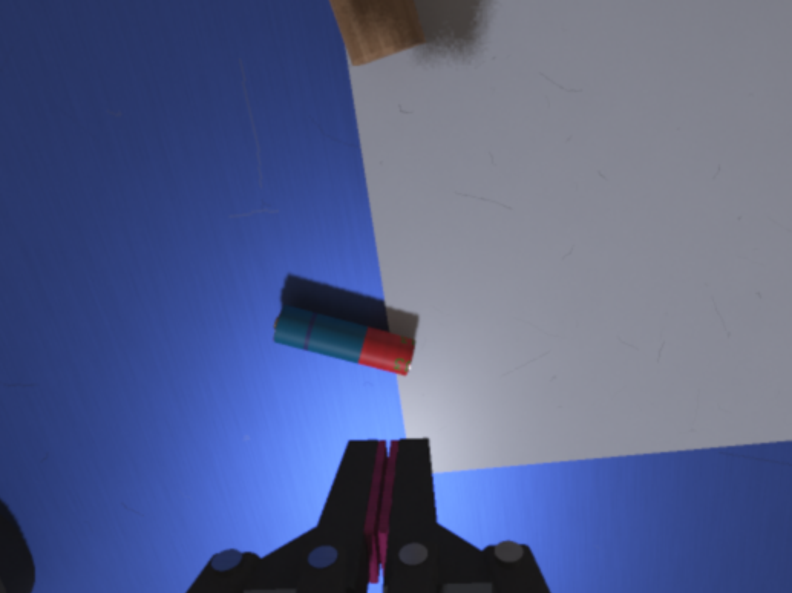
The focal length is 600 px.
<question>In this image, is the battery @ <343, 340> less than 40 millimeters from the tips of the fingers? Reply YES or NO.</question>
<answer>NO.</answer>
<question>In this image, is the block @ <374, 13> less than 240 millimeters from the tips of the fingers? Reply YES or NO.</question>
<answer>YES.</answer>
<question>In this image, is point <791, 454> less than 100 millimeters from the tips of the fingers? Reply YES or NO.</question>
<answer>NO.</answer>
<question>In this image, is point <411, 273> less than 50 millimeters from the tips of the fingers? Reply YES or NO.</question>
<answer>NO.</answer>
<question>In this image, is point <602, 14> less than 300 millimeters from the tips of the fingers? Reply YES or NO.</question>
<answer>YES.</answer>
